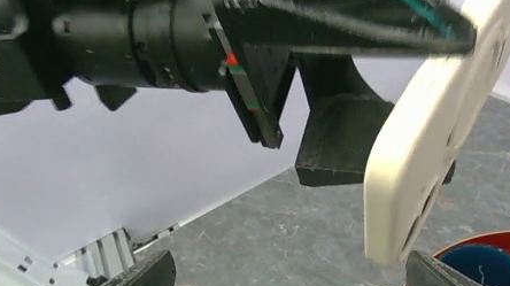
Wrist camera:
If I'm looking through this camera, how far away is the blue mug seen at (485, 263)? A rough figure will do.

approximately 468mm

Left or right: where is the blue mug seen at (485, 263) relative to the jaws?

right

